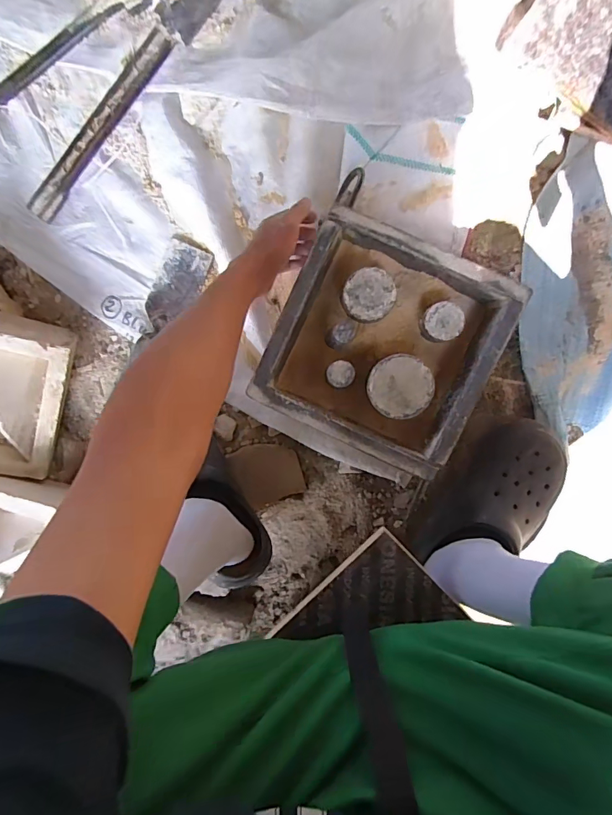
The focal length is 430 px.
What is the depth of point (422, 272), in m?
0.479
